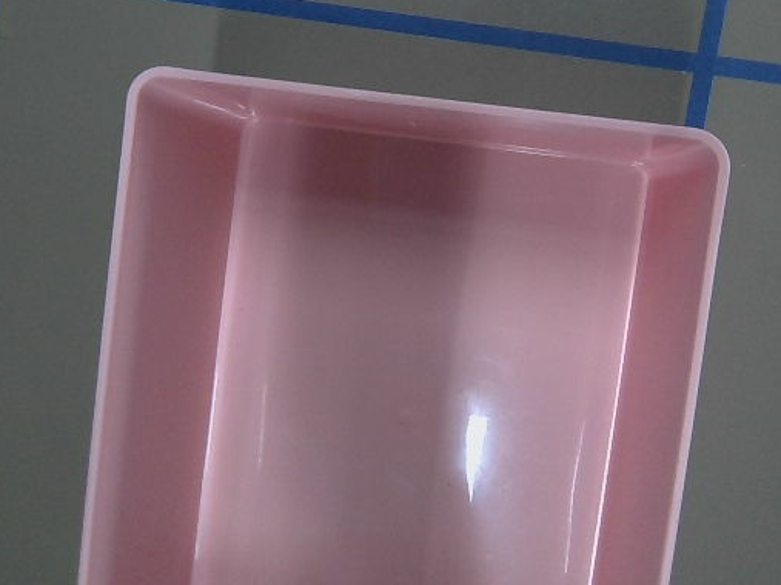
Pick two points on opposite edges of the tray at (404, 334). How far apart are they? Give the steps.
Real span ≈ 24.7 cm
Edge pixels: (106, 324), (695, 390)
Span in the image = √((695 - 106)² + (390 - 324)²) = 593 px
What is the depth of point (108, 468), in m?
0.316
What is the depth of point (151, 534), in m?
0.361
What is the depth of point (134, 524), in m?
0.343
